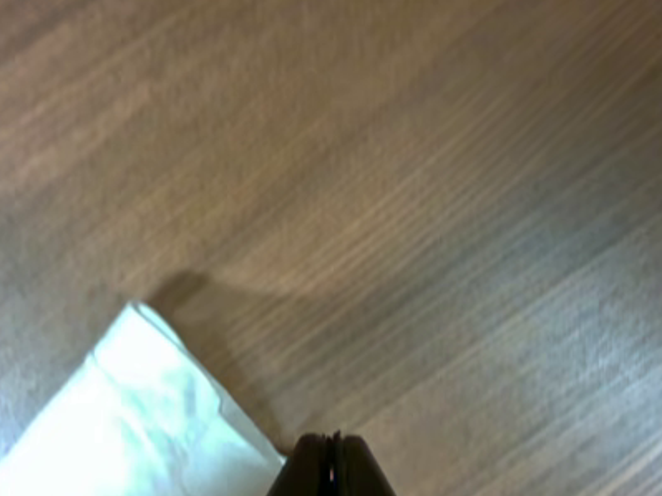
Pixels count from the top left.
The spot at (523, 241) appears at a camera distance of 19.9 centimeters.
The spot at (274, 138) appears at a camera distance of 18.7 centimeters.
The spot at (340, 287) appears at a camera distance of 19.3 centimeters.
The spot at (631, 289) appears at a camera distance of 20.6 centimeters.
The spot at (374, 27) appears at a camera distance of 18.8 centimeters.
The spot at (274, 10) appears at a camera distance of 18.4 centimeters.
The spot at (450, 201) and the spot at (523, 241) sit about 3.2 centimeters from each other.
